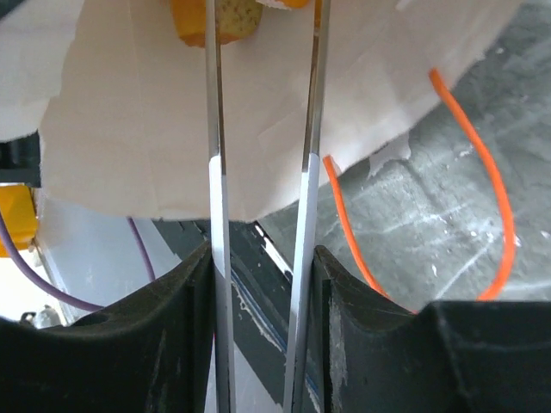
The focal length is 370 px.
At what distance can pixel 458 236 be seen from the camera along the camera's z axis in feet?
0.695

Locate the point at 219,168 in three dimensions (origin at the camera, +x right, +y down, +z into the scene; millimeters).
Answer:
(-20, -14, 133)

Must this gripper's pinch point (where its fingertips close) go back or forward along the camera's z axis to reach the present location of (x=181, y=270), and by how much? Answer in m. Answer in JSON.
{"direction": "back", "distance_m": 0.038}

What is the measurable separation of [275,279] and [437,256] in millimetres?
142

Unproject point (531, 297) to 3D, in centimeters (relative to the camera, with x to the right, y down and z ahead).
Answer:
(13.4, 4.7, 19.1)

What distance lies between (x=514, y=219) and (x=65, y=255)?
2.387 ft

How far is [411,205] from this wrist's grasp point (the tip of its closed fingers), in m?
0.119

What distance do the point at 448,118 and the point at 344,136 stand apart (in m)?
0.063

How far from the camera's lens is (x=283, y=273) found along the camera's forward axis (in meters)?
0.313

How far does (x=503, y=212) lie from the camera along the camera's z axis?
189mm

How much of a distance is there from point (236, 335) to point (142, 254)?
174mm

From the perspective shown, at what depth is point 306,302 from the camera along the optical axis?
12.7cm

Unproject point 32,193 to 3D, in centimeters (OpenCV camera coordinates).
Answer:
(-51.4, -2.8, 79.1)

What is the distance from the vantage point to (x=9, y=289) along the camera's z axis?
8.630 feet

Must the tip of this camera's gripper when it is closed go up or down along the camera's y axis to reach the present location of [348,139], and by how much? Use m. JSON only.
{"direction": "up", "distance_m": 0.061}

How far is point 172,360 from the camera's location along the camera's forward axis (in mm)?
78

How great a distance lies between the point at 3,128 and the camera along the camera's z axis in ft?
0.494

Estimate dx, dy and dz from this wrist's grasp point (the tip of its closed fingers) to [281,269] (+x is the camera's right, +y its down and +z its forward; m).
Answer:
(0.008, 0.035, 0.165)

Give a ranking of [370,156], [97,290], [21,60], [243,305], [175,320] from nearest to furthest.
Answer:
1. [175,320]
2. [21,60]
3. [370,156]
4. [243,305]
5. [97,290]

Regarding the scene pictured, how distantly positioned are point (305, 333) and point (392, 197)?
136 mm

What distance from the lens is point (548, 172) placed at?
0.583 ft

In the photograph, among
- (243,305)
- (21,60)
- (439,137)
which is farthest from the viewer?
(243,305)

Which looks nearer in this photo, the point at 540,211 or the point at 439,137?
the point at 540,211

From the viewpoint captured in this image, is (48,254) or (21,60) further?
(48,254)

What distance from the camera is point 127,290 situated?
53.0 centimetres

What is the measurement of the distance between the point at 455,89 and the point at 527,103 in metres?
0.035

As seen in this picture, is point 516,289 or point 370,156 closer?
point 516,289
